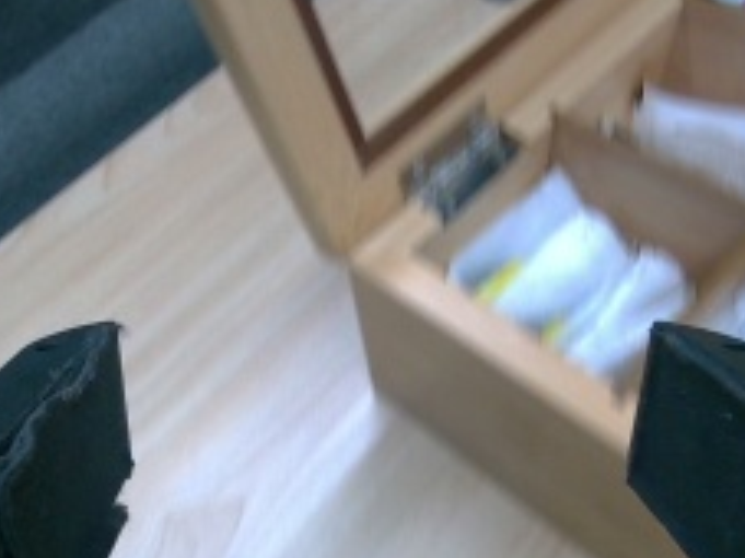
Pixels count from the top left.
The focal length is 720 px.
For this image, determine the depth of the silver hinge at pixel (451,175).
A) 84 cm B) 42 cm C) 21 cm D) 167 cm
C
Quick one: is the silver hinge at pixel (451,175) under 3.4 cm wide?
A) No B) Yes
B
